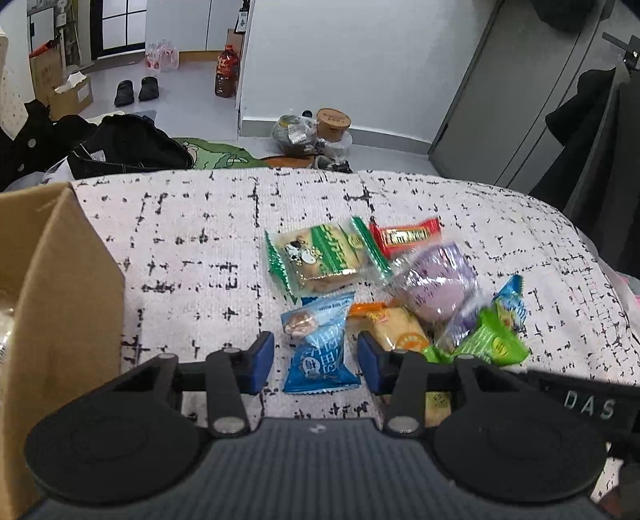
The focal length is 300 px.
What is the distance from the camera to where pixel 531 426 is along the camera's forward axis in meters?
0.048

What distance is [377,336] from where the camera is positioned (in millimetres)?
173

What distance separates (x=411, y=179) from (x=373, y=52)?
1.001m

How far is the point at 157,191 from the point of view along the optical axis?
0.744 feet

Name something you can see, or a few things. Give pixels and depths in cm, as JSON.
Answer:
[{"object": "blue packet", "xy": [320, 352], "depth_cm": 15.4}, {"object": "dark red bottle", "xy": [227, 72], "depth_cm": 120.8}, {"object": "black bag", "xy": [128, 145], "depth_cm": 68.7}]

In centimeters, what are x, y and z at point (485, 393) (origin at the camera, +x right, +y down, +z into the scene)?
(4.6, 3.4, 6.6)

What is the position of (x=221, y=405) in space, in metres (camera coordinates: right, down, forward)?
(-0.024, 0.035, 0.067)

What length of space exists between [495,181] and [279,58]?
0.973m

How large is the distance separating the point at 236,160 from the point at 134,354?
0.984 m

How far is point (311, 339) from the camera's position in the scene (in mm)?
157

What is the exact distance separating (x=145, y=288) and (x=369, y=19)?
1192mm

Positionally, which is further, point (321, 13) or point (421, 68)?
point (421, 68)

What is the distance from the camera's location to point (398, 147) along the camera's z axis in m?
1.317

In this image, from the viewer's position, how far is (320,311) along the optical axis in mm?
168

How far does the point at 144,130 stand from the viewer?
0.745m

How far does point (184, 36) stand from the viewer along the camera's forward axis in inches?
59.71

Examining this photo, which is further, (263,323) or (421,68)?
(421,68)
